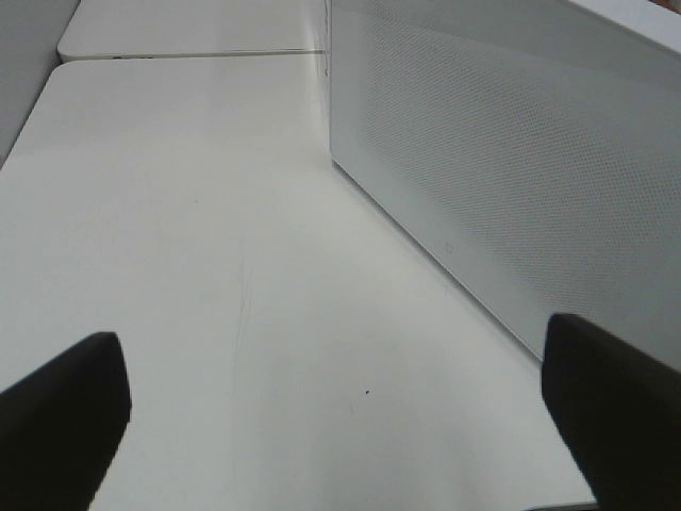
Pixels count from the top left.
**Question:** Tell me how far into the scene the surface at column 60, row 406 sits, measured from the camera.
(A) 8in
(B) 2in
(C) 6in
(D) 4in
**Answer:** D

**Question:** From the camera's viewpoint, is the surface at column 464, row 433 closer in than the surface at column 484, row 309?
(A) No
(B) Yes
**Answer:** B

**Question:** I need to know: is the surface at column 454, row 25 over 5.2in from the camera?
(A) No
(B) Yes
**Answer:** B

